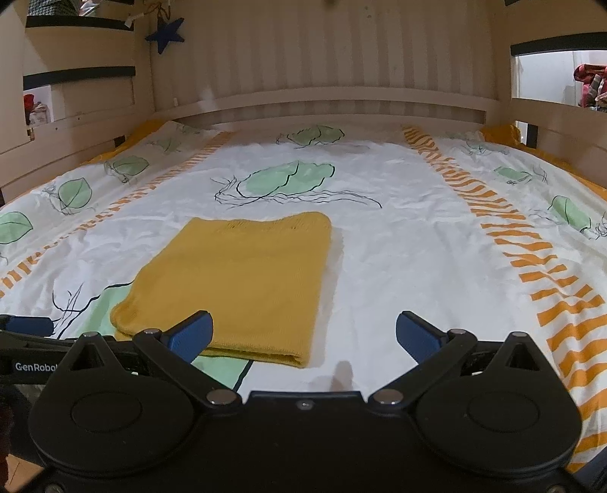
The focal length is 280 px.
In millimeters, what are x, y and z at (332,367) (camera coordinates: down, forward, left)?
(83, 187, -19)

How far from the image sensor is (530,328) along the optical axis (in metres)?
0.19

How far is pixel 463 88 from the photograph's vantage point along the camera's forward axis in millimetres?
1133

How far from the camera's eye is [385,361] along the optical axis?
0.615 feet

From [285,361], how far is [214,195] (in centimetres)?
51.2

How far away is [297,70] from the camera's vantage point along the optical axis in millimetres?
1229

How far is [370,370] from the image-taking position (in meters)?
0.18

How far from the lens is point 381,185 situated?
55.9 cm

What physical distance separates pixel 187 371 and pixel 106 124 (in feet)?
4.92

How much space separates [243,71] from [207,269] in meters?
1.38

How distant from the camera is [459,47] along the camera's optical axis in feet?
3.36

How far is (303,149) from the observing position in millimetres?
963

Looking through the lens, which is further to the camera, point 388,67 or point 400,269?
point 388,67

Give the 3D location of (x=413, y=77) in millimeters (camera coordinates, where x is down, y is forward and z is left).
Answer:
(-866, 1164, -540)

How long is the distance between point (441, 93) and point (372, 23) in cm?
49.7

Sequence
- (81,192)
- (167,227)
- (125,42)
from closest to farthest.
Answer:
(167,227) → (81,192) → (125,42)

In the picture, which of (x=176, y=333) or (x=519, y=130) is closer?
(x=176, y=333)
